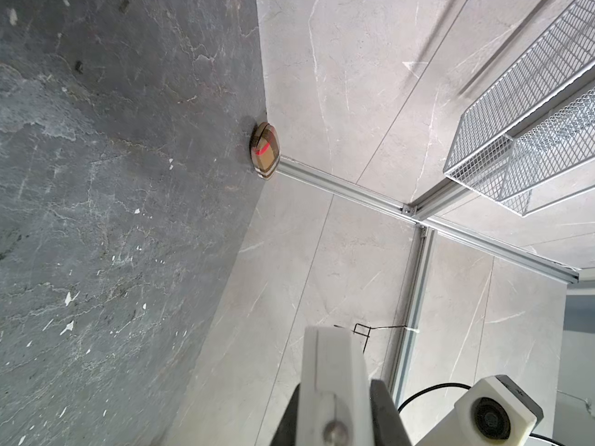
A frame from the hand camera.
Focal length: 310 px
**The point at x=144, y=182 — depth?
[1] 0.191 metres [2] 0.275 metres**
[2]

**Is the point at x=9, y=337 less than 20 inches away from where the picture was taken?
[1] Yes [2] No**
[1]

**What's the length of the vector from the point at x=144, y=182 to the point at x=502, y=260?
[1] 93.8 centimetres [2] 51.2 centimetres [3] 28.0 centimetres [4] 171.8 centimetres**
[1]

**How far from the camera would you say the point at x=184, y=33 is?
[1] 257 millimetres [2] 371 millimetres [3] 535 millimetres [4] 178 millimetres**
[1]

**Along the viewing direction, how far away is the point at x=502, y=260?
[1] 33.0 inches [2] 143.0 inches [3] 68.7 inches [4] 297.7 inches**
[1]

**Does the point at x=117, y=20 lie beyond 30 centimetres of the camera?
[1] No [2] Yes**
[1]

